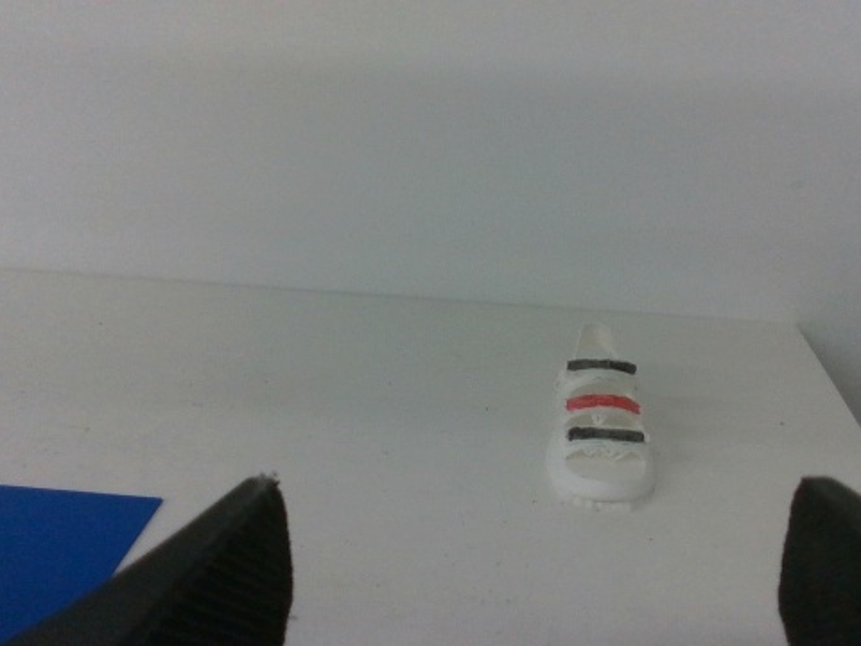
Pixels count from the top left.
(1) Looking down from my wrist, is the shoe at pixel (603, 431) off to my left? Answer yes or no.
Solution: No
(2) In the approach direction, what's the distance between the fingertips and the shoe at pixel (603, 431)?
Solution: It's 27.6 centimetres.
